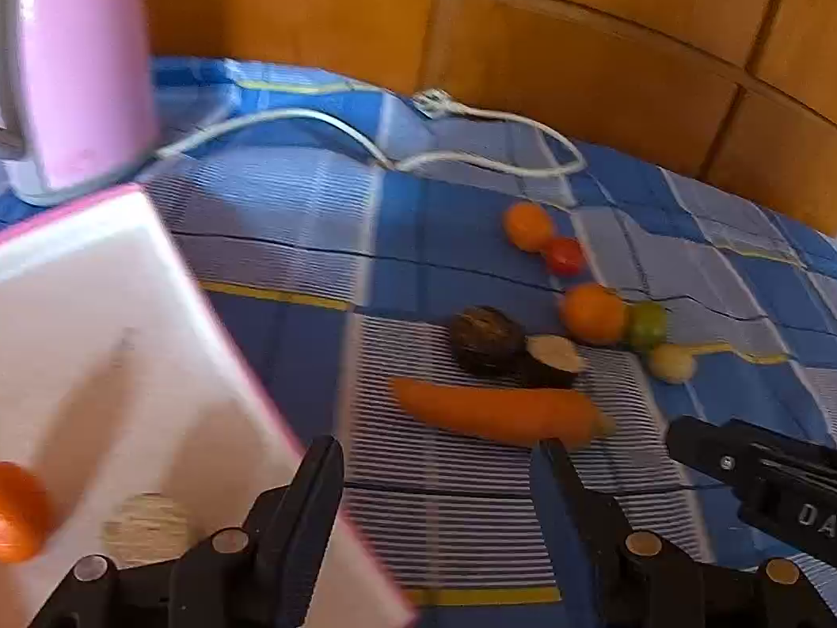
Prompt: Which vertical edge of the picture, right or left, is furthest from the red tomato at x=564, y=256?
Response: left

Prompt: Which half of a mirrored copy of this photo contains the red tomato at x=564, y=256, right or left?
Response: left

Prompt: If this image loads line by line from the top down, which of the red tomato at x=564, y=256 or the orange carrot appears on screen first?
Response: the red tomato

Prompt: Which is horizontally closer to the right edge of the image, the orange carrot or the green fruit at x=647, y=320?
Response: the green fruit

Prompt: Would the green fruit at x=647, y=320 be left of centre in a horizontally flipped copy of this image?
Response: yes

Prompt: If the image is revealed gradually from the bottom up, which of the orange carrot or the red tomato at x=564, y=256 appears first?
Response: the orange carrot

